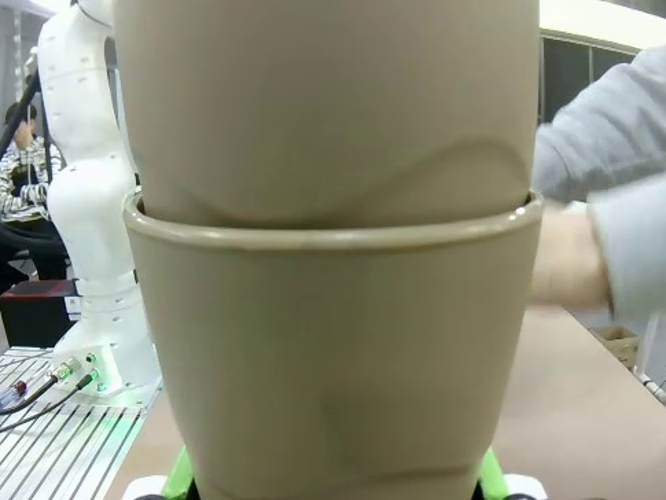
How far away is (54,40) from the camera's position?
601mm

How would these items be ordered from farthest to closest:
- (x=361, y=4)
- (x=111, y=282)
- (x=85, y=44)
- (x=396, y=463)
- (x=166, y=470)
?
1. (x=111, y=282)
2. (x=85, y=44)
3. (x=166, y=470)
4. (x=396, y=463)
5. (x=361, y=4)

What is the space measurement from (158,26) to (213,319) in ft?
0.14

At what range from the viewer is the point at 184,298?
7.2 cm

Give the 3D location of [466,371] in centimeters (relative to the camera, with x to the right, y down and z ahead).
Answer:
(2.2, 2.0, 7.7)

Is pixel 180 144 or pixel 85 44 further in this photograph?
pixel 85 44

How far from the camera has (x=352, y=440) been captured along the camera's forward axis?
77mm

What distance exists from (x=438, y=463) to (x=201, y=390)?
0.04 m

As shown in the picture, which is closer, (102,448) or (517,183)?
(517,183)

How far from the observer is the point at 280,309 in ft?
0.22

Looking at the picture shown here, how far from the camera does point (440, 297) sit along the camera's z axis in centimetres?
6.9

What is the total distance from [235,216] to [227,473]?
0.05m

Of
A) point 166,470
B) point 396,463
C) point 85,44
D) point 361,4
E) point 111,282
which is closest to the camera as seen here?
point 361,4

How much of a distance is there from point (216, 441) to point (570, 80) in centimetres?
731.1

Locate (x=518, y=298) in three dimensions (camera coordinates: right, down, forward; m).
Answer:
(0.031, 0.008, 0.079)

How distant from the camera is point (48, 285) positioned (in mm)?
2270

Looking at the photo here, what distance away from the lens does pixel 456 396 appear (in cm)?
7.9

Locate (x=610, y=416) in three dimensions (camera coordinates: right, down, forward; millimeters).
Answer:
(313, 177, 468)

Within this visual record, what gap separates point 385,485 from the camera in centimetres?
8.2

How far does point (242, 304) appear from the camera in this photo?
0.07 m

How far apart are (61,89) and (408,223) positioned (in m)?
0.72

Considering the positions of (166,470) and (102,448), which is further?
(102,448)

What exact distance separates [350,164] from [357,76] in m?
0.01
